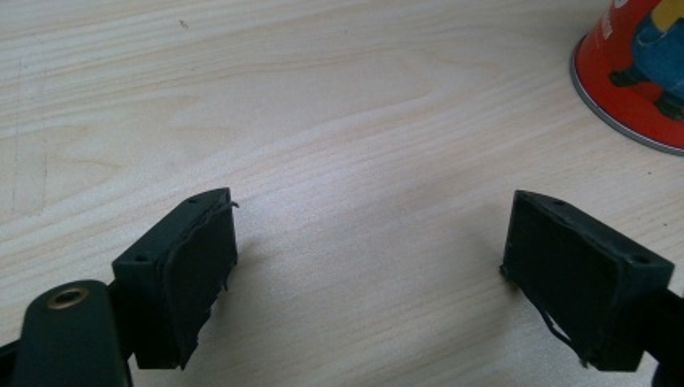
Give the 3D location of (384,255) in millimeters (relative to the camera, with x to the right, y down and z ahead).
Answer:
(13, 18, 104)

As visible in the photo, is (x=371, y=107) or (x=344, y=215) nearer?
(x=344, y=215)

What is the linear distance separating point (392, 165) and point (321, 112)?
34 mm

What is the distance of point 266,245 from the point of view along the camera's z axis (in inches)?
4.12

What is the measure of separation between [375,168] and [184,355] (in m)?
0.077

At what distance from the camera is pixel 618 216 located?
0.111 m

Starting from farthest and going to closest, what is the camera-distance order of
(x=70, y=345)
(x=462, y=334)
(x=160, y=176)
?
(x=160, y=176) > (x=462, y=334) > (x=70, y=345)

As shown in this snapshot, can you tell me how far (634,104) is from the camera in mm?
118

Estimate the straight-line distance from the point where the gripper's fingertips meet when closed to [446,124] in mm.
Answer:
45

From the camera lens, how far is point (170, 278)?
2.43 inches

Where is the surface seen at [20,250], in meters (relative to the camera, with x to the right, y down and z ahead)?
(-0.096, 0.017, 0.103)

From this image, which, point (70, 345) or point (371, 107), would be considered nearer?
point (70, 345)

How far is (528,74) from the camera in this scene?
0.140 metres

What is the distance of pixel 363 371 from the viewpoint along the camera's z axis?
0.089 meters

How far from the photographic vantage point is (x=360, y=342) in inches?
3.64

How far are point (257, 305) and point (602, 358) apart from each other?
0.078 metres

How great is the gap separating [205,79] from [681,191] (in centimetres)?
17.3

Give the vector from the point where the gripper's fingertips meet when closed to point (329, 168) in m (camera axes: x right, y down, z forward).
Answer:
(-0.014, -0.016, 0.004)

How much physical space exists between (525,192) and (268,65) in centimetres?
10.7

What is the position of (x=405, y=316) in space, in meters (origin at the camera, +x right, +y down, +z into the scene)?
(0.017, 0.034, 0.096)

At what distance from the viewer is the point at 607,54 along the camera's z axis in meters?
0.122

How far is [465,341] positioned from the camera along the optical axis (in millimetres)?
93

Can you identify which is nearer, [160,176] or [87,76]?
[160,176]

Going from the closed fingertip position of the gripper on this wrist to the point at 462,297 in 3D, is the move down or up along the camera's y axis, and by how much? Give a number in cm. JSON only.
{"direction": "down", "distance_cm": 2.2}

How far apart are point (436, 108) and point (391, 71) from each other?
25 millimetres

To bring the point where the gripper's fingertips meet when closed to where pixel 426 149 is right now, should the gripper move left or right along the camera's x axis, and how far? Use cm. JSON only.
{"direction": "right", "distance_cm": 2.0}

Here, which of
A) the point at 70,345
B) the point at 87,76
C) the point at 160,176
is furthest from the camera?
the point at 87,76
